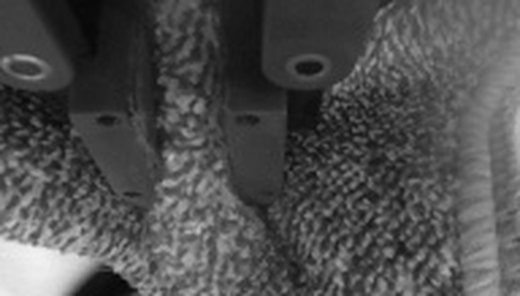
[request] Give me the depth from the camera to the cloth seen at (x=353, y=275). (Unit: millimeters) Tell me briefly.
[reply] Depth: 89 mm.
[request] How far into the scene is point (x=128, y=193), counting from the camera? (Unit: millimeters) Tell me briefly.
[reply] It's about 90 mm away.
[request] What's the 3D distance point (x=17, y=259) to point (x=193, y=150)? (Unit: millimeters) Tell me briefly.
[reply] About 68 mm apart.
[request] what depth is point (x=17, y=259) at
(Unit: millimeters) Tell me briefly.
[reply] Its depth is about 130 mm.
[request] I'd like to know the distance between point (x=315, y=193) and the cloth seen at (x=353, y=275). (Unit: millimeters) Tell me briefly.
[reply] About 14 mm, straight-line.
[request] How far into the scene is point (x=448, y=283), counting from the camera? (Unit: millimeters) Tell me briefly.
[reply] Estimated at 82 mm.
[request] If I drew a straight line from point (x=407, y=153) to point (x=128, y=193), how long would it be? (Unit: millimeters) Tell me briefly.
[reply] Close to 44 mm.
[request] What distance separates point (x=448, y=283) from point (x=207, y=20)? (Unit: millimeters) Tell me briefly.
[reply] roughly 50 mm
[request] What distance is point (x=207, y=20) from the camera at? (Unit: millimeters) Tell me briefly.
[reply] Around 82 mm.
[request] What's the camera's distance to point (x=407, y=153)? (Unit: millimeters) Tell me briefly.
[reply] That's 91 mm.
